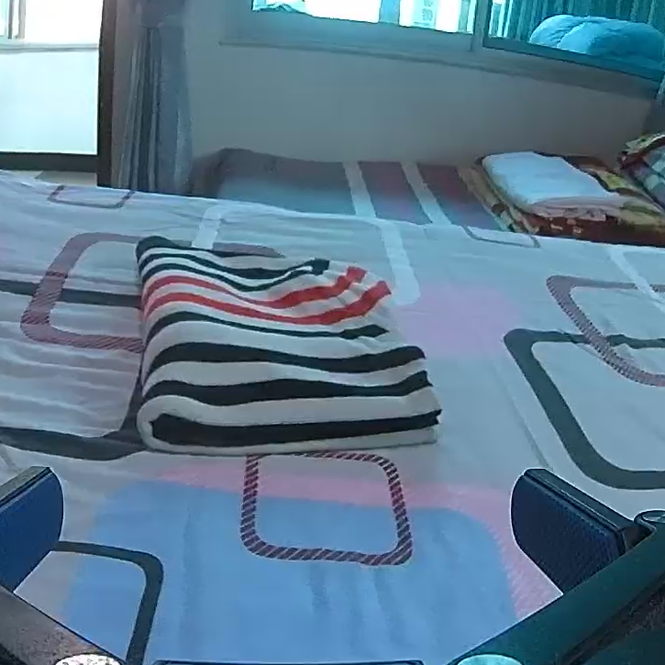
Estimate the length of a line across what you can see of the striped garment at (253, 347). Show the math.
Physical size ≈ 21.0 cm
Endpoints: (141, 344), (422, 352)
Apparent size = √((422 - 141)² + (352 - 344)²) = 281 px
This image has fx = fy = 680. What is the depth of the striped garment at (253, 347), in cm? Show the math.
Distance from the camera = focal length × physical size / apparent size = 680 × 21.0 / 281 = 50.8 cm
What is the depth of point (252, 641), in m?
0.325
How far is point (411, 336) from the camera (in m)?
0.649
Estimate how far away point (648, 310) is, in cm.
75.9
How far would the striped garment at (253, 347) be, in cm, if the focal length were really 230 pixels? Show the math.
Distance from the camera = focal length × physical size / apparent size = 230 × 21.0 / 281 = 17.2 cm
